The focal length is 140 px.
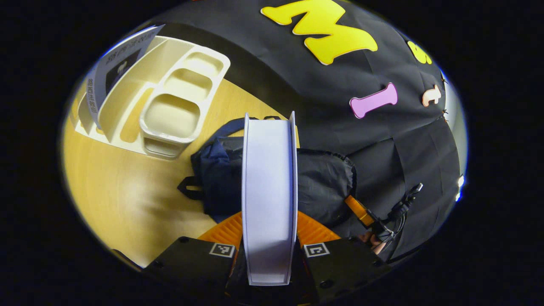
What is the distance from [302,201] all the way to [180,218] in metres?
0.321

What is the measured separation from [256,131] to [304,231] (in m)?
0.102

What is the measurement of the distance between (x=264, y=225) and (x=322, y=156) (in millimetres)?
282

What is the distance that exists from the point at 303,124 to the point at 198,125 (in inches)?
22.58

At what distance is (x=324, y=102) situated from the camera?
530 mm

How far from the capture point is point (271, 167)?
3.99 inches

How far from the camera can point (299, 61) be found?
393 millimetres

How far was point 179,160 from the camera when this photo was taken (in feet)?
0.930

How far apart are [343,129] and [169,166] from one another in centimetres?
73.8

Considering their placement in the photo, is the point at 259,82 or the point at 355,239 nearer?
the point at 355,239

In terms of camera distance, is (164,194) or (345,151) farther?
(345,151)

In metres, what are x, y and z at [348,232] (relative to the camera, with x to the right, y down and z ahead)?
(0.495, 0.568, 0.625)

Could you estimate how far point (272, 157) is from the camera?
0.104 meters

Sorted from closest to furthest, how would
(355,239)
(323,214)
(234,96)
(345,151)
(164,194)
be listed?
(355,239)
(164,194)
(323,214)
(234,96)
(345,151)

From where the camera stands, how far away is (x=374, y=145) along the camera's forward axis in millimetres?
598

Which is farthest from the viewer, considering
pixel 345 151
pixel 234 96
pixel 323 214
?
pixel 345 151

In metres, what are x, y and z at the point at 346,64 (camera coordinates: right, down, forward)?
(0.285, -0.392, 0.339)

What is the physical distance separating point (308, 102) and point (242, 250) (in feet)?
2.056

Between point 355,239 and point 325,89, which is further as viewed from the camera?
point 325,89

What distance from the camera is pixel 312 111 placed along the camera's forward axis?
0.589m

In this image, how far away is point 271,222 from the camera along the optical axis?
8.9 centimetres

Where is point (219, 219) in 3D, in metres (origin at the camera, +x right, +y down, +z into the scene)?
(-0.139, 0.193, 0.299)

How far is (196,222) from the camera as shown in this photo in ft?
0.878
